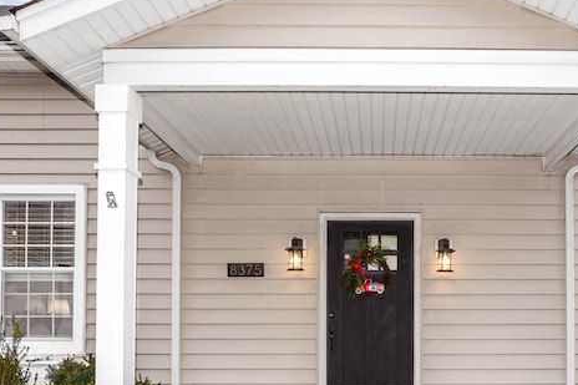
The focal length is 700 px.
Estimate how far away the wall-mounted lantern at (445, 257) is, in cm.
644.9
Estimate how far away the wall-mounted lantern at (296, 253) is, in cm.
641.0
